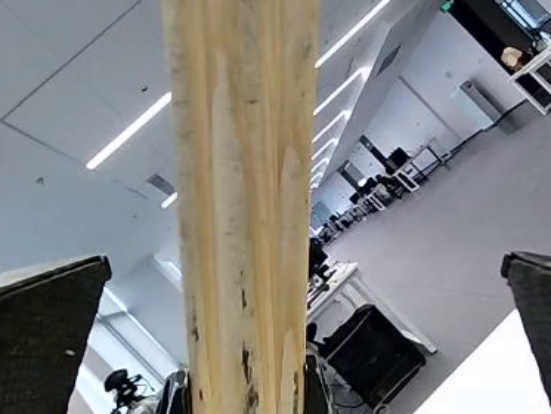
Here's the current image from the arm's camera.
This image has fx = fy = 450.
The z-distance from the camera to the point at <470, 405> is 0.59 metres.
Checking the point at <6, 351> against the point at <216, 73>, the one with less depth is the point at <6, 351>.
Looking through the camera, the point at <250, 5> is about 0.11 metres away.
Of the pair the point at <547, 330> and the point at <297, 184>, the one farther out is the point at <297, 184>.
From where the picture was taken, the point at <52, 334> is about 0.08 metres away.
